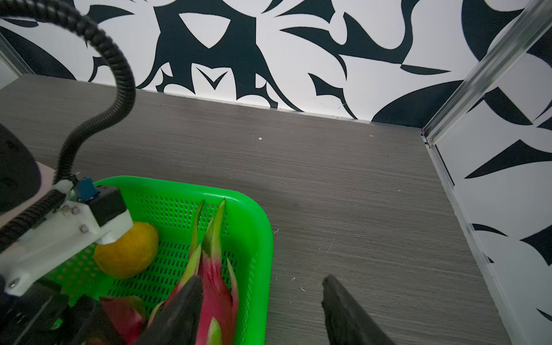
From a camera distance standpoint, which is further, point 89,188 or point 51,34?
point 51,34

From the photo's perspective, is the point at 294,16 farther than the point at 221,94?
No

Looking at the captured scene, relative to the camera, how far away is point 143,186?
0.260 metres

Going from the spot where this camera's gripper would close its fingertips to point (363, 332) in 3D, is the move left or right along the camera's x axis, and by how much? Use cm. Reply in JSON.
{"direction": "right", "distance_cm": 3.2}

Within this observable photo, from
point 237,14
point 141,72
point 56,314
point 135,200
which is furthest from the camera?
point 141,72

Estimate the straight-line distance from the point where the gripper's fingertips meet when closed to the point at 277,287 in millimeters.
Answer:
218

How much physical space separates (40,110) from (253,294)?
2.183 feet

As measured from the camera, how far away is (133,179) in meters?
0.264

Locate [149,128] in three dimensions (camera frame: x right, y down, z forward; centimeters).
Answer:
(-27.1, -10.3, 46.0)

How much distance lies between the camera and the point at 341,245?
322 mm

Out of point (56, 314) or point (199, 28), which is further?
point (199, 28)

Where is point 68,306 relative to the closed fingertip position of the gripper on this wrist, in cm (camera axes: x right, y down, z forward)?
(-14.6, 4.3, 5.1)

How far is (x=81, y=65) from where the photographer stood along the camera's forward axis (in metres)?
0.556

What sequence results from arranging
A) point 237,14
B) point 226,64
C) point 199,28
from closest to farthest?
point 237,14 < point 199,28 < point 226,64

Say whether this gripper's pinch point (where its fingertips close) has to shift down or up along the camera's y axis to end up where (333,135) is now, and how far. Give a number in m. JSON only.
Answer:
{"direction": "up", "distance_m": 0.138}

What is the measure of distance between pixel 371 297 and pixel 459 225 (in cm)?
23.0

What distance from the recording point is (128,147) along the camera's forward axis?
424mm

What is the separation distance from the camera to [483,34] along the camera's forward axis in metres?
0.370

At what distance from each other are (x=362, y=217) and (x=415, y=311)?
13.9cm

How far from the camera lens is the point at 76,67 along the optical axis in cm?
56.3

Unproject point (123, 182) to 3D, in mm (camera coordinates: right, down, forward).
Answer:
(-189, 10, 262)

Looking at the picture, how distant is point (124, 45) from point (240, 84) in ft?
1.015

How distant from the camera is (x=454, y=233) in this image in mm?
344

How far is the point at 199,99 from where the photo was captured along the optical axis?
527 mm

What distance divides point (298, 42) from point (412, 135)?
0.355 m

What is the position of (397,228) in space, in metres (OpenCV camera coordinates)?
(0.240, 0.092, 0.344)

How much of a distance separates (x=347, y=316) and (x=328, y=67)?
499 mm
